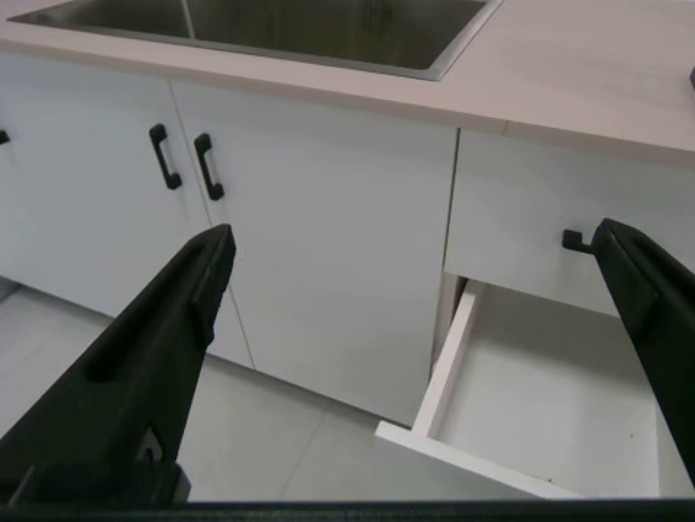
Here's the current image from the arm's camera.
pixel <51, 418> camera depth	7.5cm
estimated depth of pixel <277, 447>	99.2cm
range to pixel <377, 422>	100.3cm
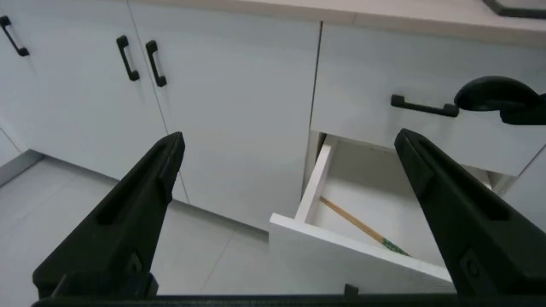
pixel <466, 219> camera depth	8.4cm
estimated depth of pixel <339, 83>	49.5cm
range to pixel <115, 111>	76.2cm
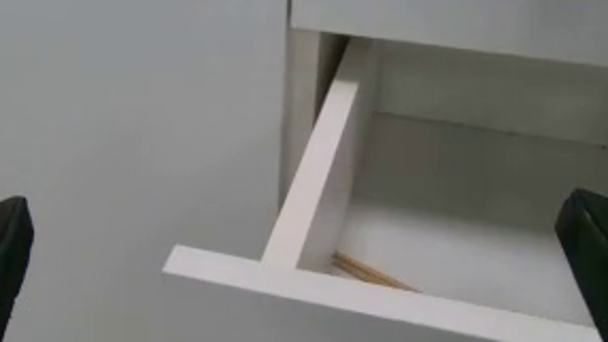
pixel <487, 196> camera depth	62.0cm
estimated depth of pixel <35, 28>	51.1cm
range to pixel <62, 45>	51.4cm
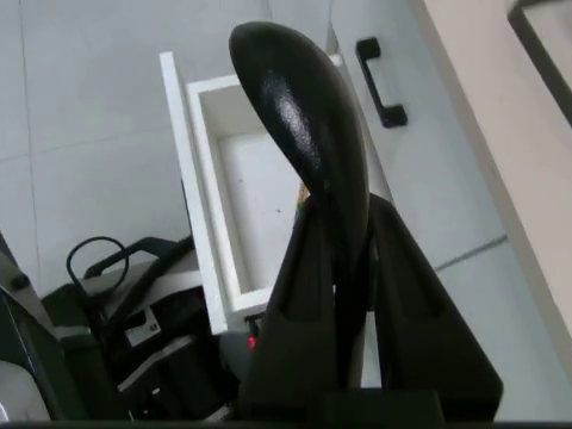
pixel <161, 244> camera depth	84.9cm
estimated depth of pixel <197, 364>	74.8cm
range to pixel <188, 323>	76.2cm
